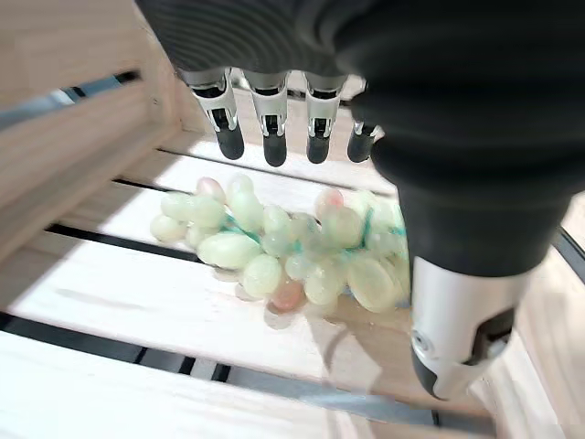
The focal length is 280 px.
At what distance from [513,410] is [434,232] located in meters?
0.141

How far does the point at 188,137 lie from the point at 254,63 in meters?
0.327

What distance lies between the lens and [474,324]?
0.071m

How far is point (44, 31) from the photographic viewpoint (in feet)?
0.717

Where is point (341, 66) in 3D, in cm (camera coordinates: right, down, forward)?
(0.9, -3.5, 5.9)

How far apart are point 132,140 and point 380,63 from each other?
1.100ft

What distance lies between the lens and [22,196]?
8.24 inches

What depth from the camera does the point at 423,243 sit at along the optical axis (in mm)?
67

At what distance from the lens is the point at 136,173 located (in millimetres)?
291

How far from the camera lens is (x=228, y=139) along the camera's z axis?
0.157 m

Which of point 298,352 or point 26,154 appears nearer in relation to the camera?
point 298,352

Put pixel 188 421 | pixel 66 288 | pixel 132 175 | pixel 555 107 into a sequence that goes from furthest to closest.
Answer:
pixel 132 175 > pixel 66 288 > pixel 188 421 > pixel 555 107

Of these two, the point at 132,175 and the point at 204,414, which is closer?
the point at 204,414

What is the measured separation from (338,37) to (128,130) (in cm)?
34.0

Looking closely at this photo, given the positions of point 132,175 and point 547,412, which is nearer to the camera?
point 547,412

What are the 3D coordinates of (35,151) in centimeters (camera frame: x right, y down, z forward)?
(-20.2, -6.6, 22.0)

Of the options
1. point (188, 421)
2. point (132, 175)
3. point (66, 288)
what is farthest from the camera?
point (132, 175)

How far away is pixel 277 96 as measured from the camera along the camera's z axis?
0.495 ft

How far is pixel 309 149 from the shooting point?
0.604 feet

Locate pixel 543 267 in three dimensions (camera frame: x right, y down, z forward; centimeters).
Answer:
(15.3, 1.9, 18.0)

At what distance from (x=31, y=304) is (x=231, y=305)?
113 mm

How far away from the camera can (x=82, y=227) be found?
0.218 m

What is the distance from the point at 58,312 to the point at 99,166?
0.158 metres
